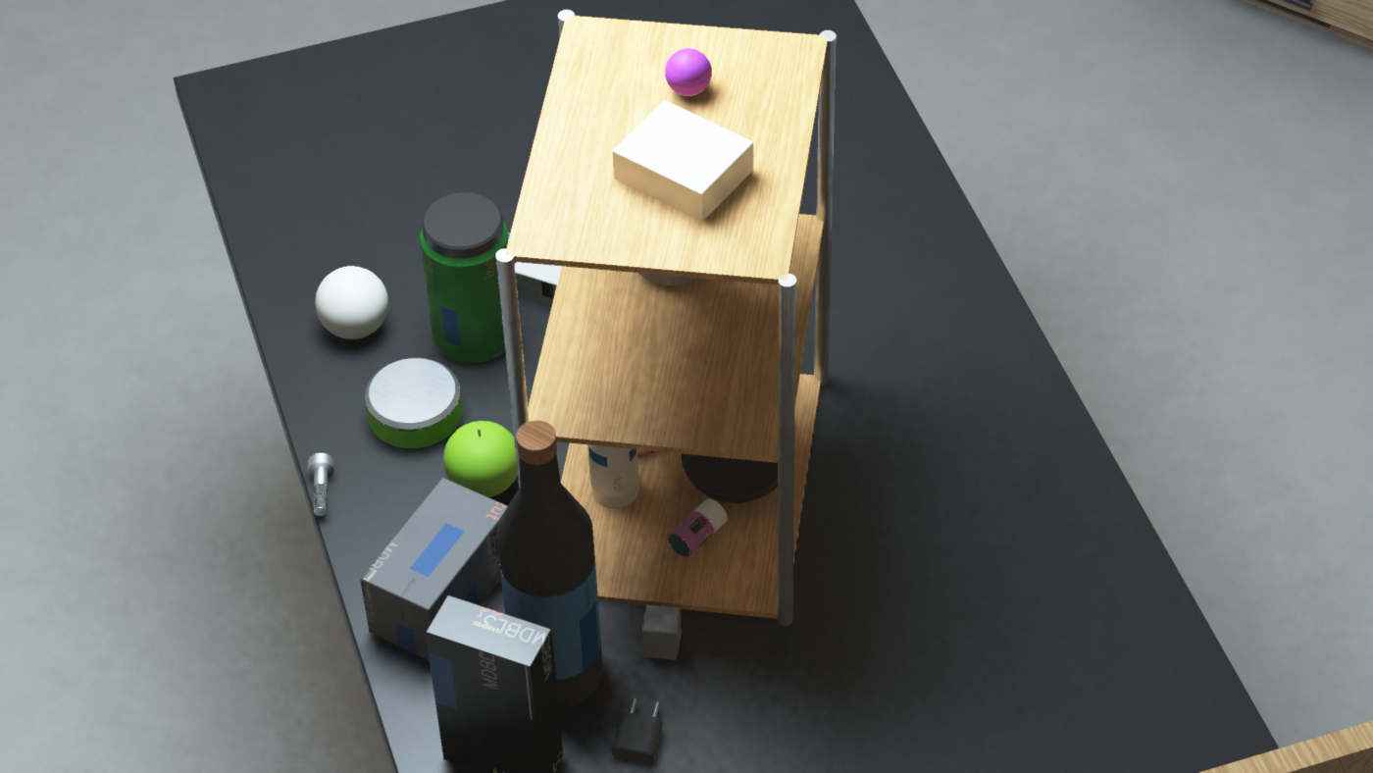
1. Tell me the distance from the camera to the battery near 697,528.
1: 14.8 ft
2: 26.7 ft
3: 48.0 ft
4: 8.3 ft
4: 8.3 ft
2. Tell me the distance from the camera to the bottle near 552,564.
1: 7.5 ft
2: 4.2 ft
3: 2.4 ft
1: 7.5 ft
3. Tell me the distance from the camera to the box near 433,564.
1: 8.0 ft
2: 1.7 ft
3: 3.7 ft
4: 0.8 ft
1: 8.0 ft
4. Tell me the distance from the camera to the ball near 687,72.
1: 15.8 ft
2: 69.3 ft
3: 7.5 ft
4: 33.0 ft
3: 7.5 ft
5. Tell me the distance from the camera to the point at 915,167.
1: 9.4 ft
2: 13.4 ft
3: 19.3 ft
1: 9.4 ft
